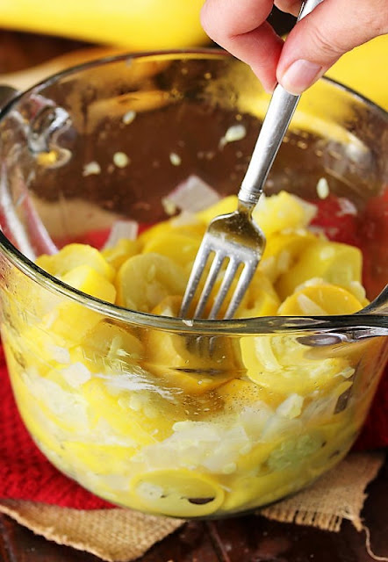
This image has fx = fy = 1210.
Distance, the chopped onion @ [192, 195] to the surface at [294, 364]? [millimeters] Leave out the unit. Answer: 150
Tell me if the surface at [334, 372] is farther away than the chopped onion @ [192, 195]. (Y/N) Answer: N
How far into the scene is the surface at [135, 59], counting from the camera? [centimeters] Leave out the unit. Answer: 44
